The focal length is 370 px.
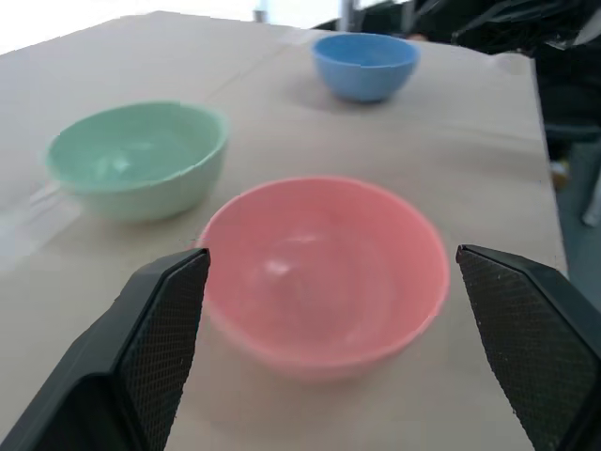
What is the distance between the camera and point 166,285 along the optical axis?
73mm

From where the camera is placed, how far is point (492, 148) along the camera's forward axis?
1.250ft

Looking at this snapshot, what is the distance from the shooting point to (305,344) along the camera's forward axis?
213 millimetres

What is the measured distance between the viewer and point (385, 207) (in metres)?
0.237

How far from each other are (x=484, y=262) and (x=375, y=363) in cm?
9.9

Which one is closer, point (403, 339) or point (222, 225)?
point (403, 339)

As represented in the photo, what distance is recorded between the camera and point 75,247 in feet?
0.901

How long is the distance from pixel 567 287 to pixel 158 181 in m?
0.233

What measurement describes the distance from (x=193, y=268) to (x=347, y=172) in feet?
0.902

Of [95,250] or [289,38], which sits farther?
[289,38]

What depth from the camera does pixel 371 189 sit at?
9.41 inches

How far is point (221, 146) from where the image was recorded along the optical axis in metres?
0.276

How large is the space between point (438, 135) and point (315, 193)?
219 millimetres

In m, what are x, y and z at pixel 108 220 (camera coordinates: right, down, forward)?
(-0.156, -0.006, 0.299)

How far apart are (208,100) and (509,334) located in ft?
1.503

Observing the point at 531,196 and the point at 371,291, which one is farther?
the point at 531,196

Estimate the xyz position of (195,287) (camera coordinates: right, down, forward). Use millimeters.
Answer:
(-25, 15, 90)

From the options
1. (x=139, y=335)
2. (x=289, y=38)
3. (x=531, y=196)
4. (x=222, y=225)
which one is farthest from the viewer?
(x=289, y=38)

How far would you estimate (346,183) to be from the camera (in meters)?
0.245

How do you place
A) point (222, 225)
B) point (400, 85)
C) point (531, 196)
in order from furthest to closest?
point (400, 85) → point (531, 196) → point (222, 225)

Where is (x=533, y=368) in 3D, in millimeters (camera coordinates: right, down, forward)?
(45, 27, 71)

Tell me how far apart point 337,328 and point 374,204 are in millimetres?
83

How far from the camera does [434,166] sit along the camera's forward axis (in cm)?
35.5
